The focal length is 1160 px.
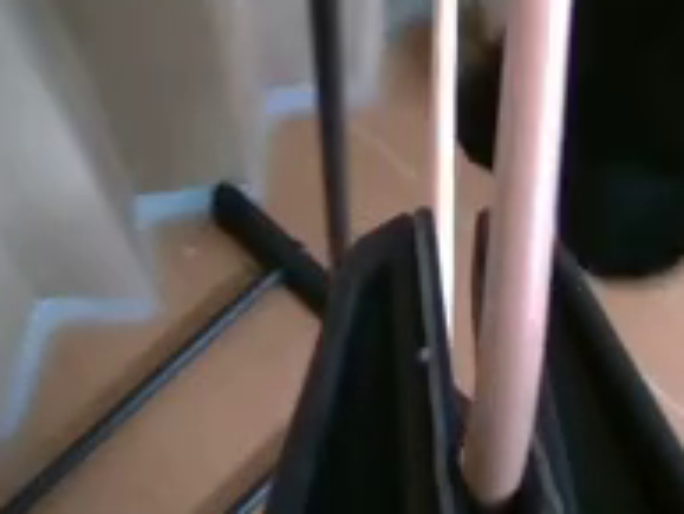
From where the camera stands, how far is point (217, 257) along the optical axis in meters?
1.305

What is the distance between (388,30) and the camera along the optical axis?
1.299 meters

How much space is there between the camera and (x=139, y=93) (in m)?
1.050

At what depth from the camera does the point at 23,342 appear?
3.857 ft

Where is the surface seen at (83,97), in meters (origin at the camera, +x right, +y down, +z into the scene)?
(-0.218, -0.134, 0.990)

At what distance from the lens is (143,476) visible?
3.977ft

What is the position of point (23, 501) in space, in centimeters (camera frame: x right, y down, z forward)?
(-32.9, 25.4, 119.2)

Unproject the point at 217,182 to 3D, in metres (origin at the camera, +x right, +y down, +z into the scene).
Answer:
(-0.135, -0.080, 1.274)

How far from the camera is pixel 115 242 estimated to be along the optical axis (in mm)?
1188

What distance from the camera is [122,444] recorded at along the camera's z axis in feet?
4.038

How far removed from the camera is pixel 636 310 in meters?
1.272

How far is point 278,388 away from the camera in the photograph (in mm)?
1252
